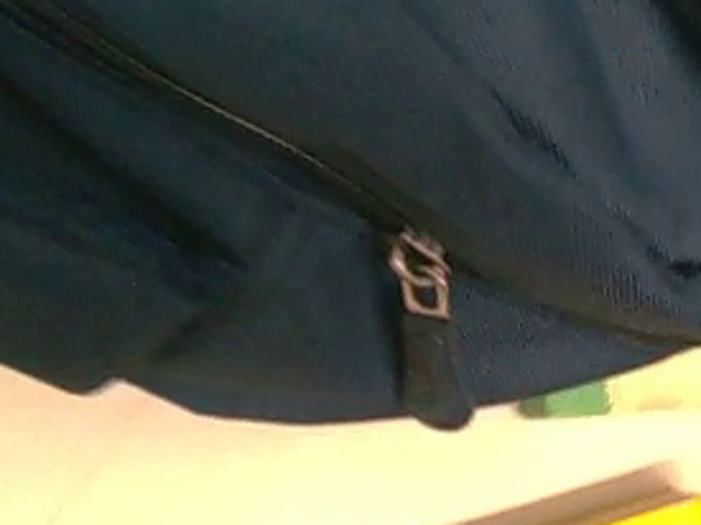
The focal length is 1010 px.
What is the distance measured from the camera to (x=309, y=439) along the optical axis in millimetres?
264

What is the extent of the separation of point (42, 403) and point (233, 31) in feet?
0.465

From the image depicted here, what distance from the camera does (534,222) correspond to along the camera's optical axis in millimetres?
149

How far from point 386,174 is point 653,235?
46 millimetres

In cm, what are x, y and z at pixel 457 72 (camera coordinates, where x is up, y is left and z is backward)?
(2.5, -1.5, -13.8)

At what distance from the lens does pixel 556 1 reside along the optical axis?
139 mm

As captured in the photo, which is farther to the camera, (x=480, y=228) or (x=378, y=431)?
(x=378, y=431)

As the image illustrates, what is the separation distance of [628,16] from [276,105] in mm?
51

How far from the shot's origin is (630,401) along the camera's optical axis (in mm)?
292

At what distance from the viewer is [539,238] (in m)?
0.151

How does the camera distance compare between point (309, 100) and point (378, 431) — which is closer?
point (309, 100)

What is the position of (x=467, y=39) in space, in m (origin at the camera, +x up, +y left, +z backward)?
(0.030, -0.016, -0.138)

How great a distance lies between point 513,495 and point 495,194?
152 millimetres

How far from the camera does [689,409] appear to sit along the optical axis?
0.976ft

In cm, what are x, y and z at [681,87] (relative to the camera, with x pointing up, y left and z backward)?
(2.7, -5.0, -15.0)

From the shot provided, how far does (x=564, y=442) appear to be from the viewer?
0.932 feet

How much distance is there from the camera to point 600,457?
0.939 ft

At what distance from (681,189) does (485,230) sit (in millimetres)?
34

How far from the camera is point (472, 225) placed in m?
0.150

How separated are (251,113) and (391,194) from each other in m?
0.022
